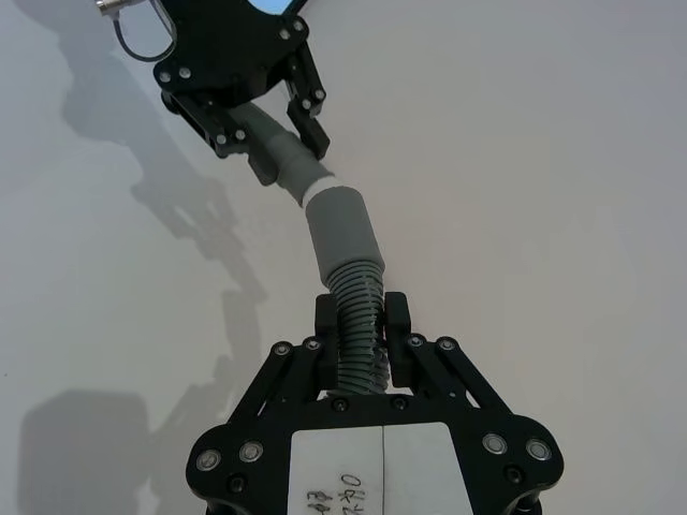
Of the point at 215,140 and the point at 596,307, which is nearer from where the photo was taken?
the point at 215,140

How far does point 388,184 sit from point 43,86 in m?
0.378

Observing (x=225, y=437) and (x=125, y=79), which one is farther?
(x=125, y=79)

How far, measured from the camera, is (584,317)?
42.1cm

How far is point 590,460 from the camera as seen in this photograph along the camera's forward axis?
39.9 cm

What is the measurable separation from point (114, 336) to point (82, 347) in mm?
18

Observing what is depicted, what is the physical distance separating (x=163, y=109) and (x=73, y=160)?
0.127m

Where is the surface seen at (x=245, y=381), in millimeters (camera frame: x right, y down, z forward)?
(-68, 85, 286)

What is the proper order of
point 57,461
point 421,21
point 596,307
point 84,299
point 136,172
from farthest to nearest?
point 421,21, point 596,307, point 136,172, point 84,299, point 57,461

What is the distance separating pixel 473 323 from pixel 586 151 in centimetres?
21.9

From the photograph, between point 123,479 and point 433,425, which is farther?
point 123,479

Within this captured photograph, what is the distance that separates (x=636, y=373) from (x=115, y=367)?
450 millimetres

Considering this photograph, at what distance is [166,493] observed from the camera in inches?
8.55

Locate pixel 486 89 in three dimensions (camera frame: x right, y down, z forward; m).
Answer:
(0.166, -0.198, 0.494)

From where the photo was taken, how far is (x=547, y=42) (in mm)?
479

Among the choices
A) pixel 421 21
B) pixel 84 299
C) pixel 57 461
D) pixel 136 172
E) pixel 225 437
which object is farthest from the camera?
pixel 421 21

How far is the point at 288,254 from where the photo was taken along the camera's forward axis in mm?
396

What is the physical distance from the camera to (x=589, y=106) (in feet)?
1.480

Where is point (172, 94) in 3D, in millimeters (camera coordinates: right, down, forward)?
(-87, -81, 209)

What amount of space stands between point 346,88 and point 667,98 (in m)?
0.387

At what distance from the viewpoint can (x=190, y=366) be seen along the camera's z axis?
0.266 m

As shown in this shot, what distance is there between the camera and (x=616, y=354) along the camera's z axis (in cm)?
41.1

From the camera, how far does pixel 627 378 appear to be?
0.407 metres
